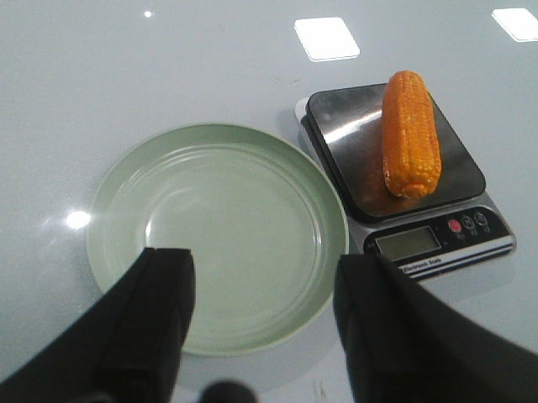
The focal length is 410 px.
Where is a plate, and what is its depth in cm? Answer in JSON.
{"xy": [224, 192], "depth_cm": 35.4}
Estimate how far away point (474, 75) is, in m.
0.52
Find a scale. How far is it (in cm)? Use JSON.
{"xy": [441, 232], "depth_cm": 35.4}
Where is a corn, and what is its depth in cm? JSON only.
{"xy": [412, 153], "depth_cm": 32.2}
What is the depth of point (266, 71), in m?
0.46
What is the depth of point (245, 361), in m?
0.29
